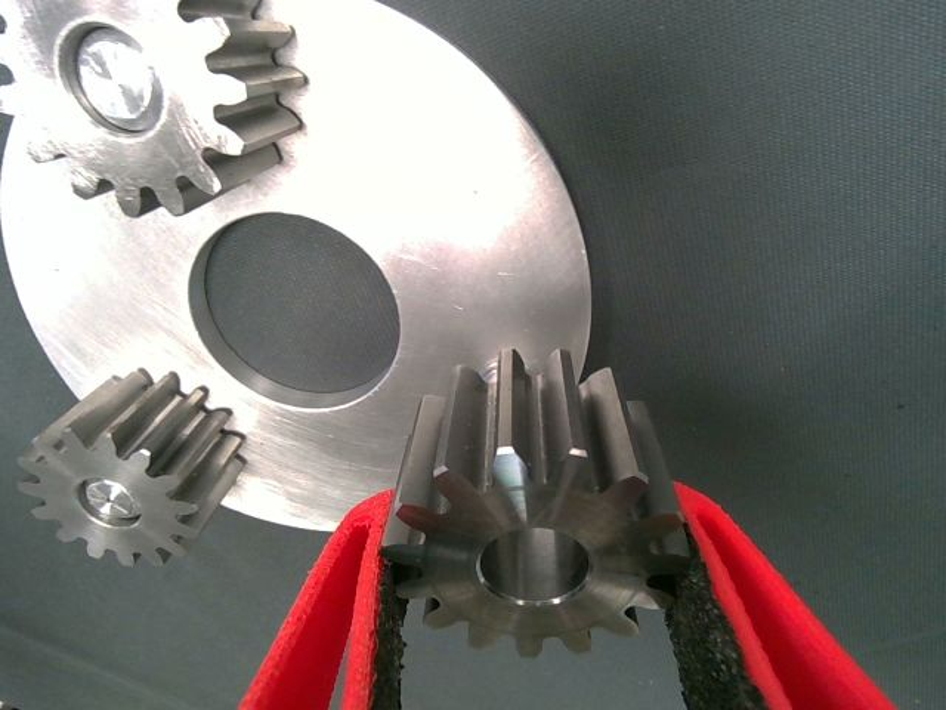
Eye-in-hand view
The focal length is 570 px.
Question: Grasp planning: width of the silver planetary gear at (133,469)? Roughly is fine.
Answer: 0.05 m

